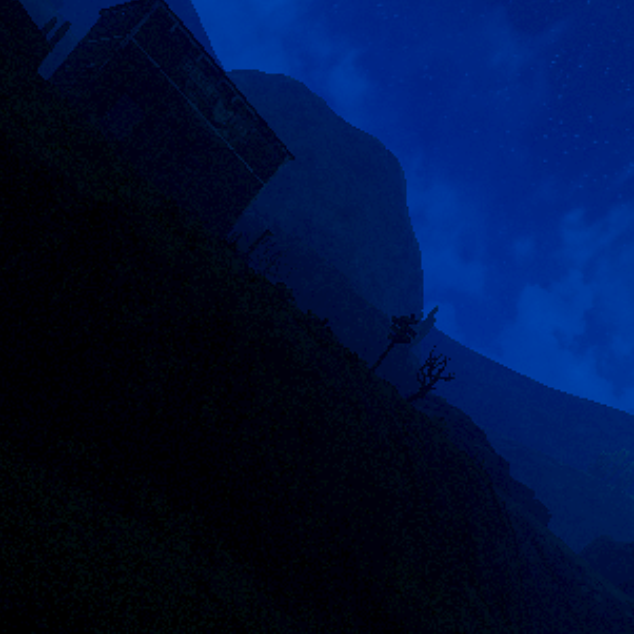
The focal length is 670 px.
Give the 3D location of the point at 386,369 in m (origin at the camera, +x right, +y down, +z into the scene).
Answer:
(5.00, 4.00, 51.88)

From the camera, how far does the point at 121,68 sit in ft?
97.4

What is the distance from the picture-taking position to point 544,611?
1275 inches

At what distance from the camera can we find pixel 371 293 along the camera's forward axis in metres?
66.9

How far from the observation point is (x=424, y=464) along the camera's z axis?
2340cm

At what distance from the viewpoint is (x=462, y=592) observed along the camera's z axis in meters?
20.8

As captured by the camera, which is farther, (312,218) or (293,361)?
(312,218)

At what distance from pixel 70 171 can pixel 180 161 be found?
17.4m

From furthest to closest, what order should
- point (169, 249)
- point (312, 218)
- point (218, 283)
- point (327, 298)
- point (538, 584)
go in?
point (312, 218) → point (327, 298) → point (538, 584) → point (218, 283) → point (169, 249)

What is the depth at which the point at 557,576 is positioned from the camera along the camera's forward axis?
3560 centimetres

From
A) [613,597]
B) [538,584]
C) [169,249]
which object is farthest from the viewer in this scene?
[613,597]

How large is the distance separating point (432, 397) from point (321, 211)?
26.1m

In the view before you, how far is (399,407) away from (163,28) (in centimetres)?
1982

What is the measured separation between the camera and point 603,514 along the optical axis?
69527 mm

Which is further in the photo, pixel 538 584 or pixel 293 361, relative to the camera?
pixel 538 584

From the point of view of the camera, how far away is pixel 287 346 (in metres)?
19.3

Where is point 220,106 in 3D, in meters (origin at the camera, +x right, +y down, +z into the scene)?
(-4.87, -10.29, 32.95)

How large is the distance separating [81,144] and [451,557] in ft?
55.5

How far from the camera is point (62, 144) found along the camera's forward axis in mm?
17247

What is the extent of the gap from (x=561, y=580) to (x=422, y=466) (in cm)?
1728

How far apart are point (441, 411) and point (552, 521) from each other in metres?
31.8

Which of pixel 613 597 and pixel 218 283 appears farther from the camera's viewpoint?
pixel 613 597

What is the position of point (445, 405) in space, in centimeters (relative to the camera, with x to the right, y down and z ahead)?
(822, 585, 4556)
